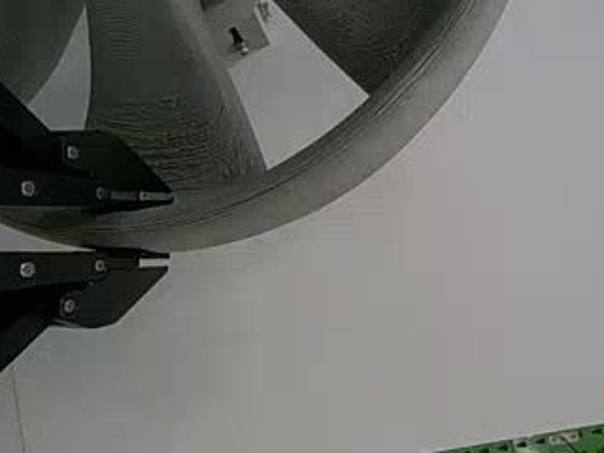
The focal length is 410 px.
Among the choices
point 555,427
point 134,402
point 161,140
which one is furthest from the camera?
point 134,402

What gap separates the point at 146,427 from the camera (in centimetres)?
27.4

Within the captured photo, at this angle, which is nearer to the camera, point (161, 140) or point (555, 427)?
point (161, 140)

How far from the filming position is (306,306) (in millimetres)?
260

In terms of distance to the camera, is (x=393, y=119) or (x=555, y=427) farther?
(x=555, y=427)

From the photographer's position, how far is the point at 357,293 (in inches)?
10.06

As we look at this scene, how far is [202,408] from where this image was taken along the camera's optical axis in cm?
26.8

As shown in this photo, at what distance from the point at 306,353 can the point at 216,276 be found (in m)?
0.08

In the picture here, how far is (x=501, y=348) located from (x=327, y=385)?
0.11 m

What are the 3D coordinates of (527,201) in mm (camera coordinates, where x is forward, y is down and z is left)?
(241, -16, -139)

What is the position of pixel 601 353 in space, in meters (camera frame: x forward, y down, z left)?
(0.232, 0.078, -0.182)

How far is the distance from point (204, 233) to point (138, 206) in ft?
0.07

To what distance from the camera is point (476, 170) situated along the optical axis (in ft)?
0.81

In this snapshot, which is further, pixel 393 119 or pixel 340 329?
pixel 340 329

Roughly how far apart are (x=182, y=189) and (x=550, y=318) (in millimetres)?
224

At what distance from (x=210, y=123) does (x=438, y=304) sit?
6.88 inches

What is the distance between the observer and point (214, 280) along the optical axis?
0.27 m

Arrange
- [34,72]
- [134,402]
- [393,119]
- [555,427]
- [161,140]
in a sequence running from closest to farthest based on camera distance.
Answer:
[393,119] → [161,140] → [34,72] → [555,427] → [134,402]

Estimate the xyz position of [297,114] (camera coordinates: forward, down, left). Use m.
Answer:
(0.265, -0.072, 0.003)

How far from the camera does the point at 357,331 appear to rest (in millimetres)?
255

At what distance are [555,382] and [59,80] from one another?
37.9 centimetres

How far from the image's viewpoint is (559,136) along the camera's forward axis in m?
0.24

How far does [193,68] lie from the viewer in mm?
152
